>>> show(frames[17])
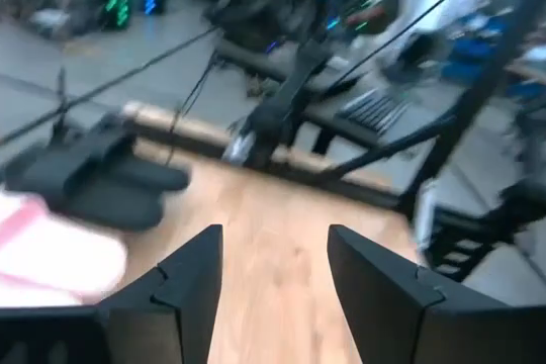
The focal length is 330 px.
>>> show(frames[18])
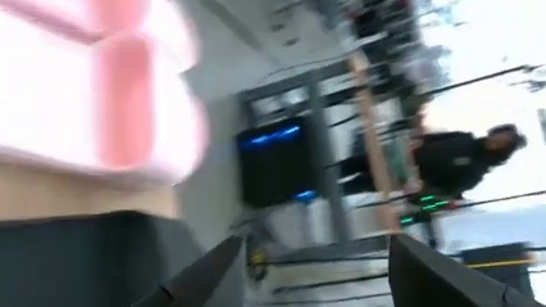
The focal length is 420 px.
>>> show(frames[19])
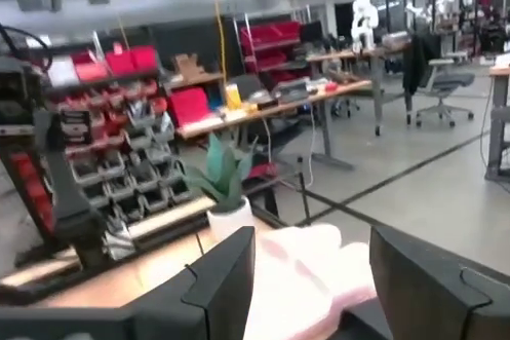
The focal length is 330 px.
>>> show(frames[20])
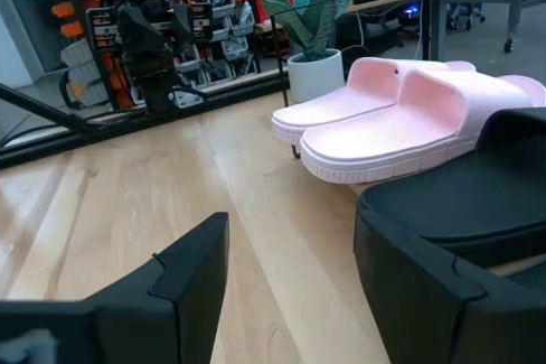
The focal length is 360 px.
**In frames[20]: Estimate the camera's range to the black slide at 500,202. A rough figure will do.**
About 22 centimetres

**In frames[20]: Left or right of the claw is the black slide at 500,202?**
Right

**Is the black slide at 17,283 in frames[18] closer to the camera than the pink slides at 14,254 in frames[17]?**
Yes

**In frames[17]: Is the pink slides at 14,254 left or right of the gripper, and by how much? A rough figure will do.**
28 centimetres left

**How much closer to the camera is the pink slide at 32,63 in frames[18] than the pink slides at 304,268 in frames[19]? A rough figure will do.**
23 centimetres

